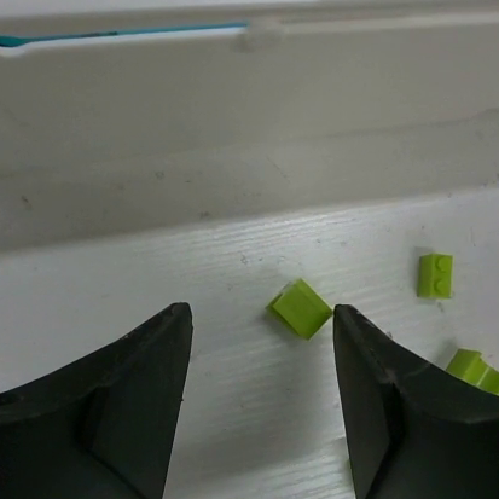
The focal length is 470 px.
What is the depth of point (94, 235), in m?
0.15
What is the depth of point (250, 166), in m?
0.17
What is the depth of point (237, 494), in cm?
15.4
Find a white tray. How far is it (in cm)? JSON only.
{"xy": [261, 75], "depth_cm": 10.9}
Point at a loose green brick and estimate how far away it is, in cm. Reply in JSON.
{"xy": [301, 308], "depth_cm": 14.9}
